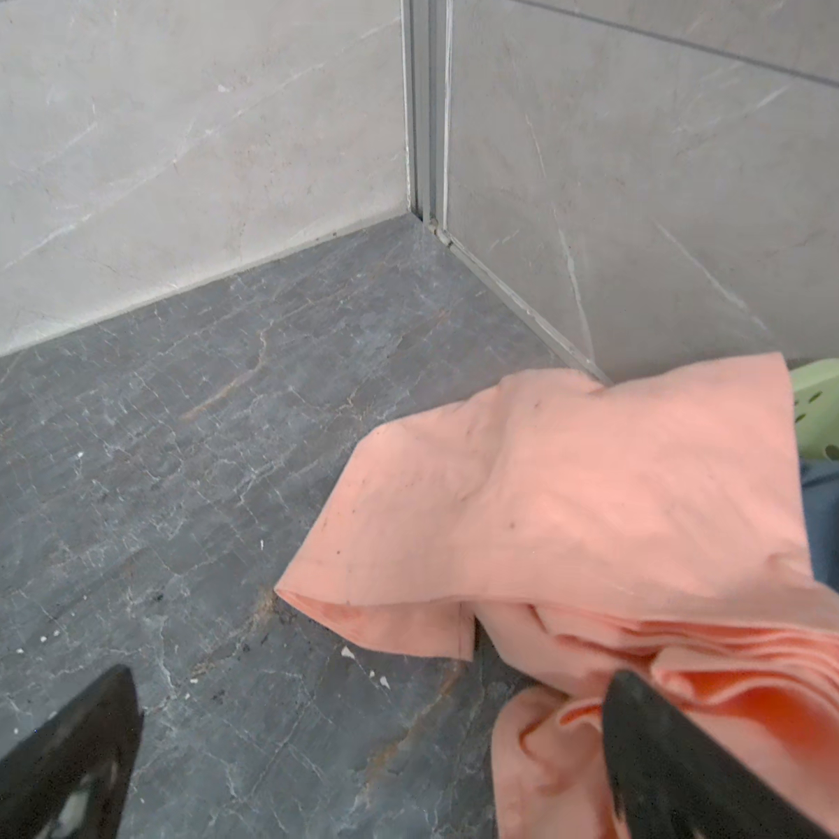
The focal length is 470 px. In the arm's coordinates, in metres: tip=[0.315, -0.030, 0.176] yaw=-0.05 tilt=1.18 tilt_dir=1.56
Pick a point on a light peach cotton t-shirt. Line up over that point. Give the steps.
Light peach cotton t-shirt: at (567, 500)
Spot straight below the gripper: (405, 783)
Gap right in the picture ≈ 0.072 m
Gap up in the picture ≈ 0.075 m
Picture right, in the arm's axes = (cos(yaw), sin(yaw)) = (cos(-0.05), sin(-0.05)) = (0.999, -0.050)
Picture up, in the arm's axes = (-sin(yaw), cos(yaw)) = (0.050, 0.999)
Move = gap right × picture right + gap up × picture up = 0.072 × (0.999, -0.050) + 0.075 × (0.050, 0.999) = (0.076, 0.071) m
New position = tip + move = (0.315, -0.030) + (0.076, 0.071) = (0.391, 0.041) m
Distance to move = √(0.076² + 0.071²) = 0.104 m
Already lined up (within 0.02 m)? 0.104 ≥ 0.02, so no
